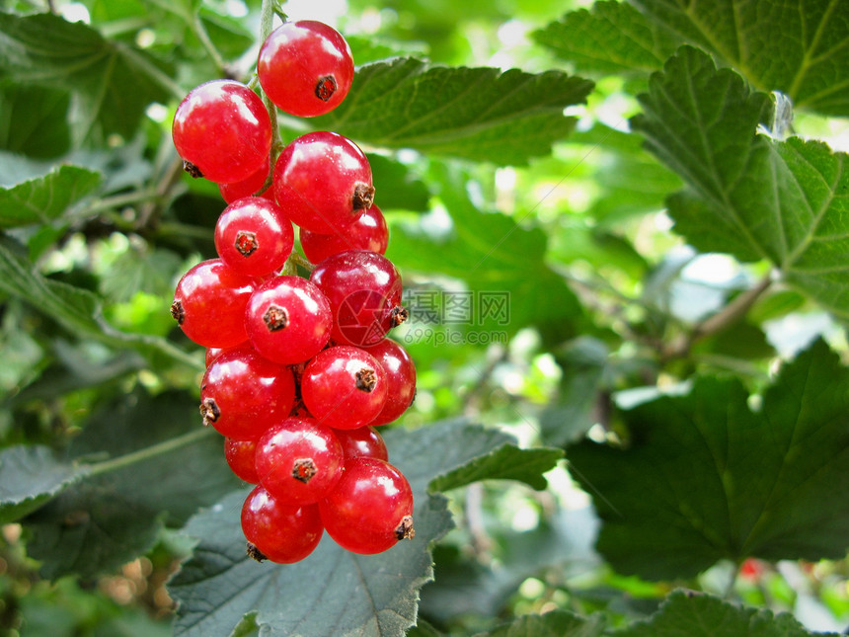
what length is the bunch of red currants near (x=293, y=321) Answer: Approximately 1.8 inches
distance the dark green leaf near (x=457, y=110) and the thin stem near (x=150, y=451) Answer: Approximately 2.4 inches
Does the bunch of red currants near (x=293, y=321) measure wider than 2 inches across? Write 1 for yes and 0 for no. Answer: 0
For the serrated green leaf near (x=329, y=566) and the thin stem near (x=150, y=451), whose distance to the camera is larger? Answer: The thin stem
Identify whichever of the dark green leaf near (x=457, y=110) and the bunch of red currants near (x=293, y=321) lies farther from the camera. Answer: The dark green leaf
